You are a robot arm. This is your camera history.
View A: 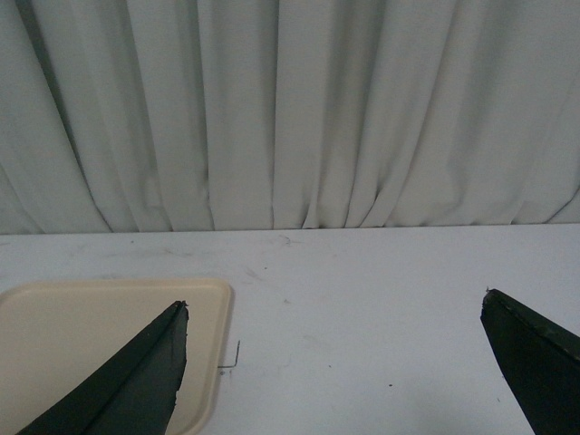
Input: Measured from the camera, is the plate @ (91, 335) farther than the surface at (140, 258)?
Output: No.
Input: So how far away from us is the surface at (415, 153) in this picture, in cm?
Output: 52.4
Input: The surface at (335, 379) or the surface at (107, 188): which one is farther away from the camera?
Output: surface at (107, 188)
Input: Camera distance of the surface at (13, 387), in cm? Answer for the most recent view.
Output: 36.9
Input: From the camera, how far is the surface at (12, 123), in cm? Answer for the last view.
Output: 48.9
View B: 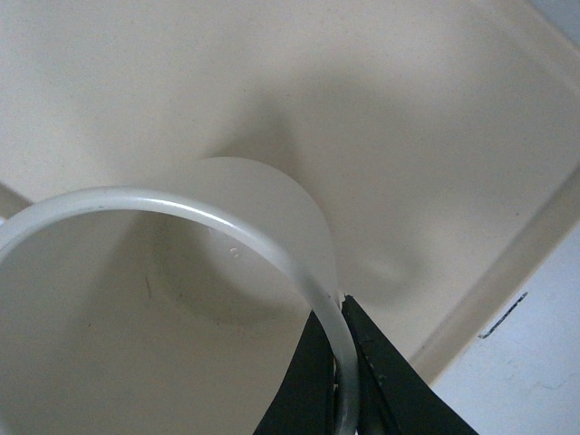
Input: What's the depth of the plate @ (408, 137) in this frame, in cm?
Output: 17.5
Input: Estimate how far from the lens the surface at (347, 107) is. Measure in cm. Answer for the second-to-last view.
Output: 49.4
